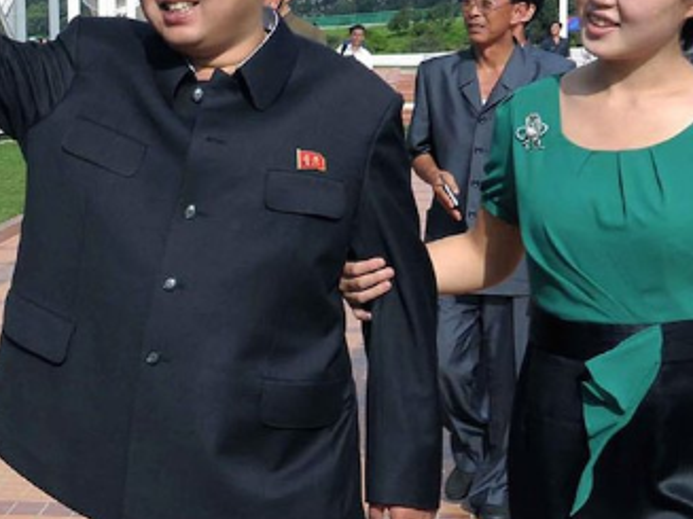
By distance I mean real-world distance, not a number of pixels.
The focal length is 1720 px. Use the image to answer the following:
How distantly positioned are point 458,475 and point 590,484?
3812mm

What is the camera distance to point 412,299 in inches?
112

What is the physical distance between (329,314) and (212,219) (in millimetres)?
265

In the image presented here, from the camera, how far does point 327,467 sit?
280 centimetres

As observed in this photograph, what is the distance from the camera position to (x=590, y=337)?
288cm

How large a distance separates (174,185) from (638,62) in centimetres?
81

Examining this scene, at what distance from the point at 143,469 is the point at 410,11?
71.5 metres

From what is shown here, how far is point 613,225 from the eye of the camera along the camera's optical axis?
9.27ft

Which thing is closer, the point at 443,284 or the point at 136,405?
the point at 136,405

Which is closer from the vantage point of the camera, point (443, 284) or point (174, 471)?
point (174, 471)

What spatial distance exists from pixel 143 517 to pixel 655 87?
111 cm

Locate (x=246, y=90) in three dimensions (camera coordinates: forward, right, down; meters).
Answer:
(2.78, -0.16, -0.28)

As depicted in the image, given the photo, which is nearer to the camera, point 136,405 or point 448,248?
point 136,405

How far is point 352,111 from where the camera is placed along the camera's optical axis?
2.83m

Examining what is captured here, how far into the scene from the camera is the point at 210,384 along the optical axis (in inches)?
106

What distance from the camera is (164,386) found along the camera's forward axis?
8.84ft

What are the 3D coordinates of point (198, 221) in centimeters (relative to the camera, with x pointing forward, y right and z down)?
(272, -24, -6)

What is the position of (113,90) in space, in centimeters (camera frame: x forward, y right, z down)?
(284, -39, -28)

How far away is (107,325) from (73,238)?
16 cm

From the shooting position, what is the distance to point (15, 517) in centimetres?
629

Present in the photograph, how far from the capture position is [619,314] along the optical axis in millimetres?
2853
